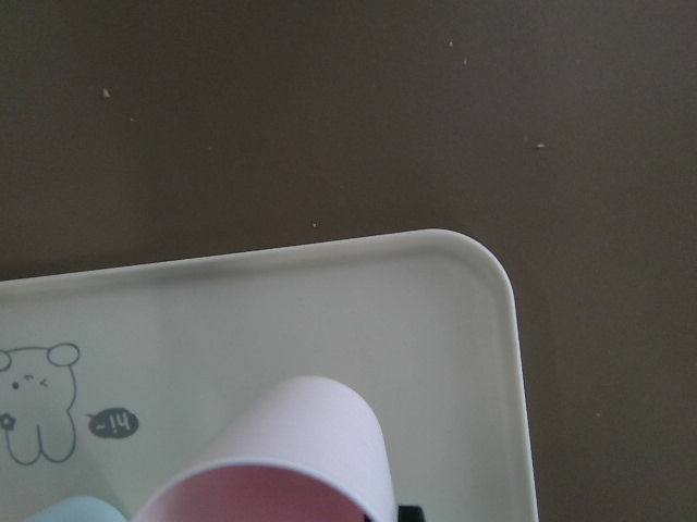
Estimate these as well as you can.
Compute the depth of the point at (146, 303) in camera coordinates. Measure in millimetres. 255 mm
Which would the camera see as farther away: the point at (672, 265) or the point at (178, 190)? the point at (178, 190)
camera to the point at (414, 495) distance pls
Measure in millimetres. 237 mm
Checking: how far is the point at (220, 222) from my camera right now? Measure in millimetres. 249 mm
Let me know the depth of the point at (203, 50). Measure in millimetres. 248 mm
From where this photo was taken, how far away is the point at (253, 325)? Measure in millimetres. 247 mm
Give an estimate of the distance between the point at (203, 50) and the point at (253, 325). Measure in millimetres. 138 mm
